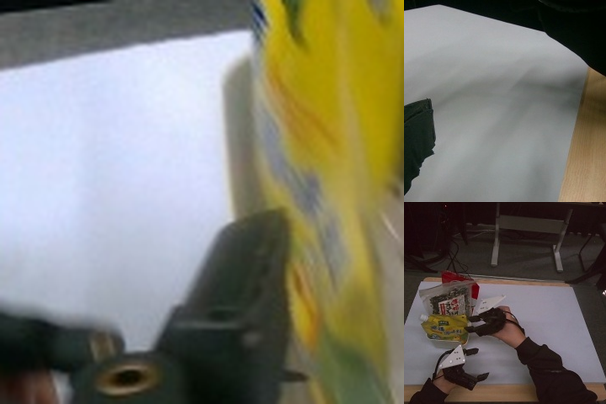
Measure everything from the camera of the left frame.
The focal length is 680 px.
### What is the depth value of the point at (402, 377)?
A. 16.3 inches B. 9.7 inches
B

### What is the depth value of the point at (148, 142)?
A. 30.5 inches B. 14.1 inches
B

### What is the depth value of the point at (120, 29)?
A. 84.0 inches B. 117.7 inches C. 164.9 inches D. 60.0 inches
D

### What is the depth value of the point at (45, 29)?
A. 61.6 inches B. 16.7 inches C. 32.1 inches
A

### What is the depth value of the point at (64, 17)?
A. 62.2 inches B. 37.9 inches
A

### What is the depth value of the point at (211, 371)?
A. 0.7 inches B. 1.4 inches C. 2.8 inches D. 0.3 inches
C

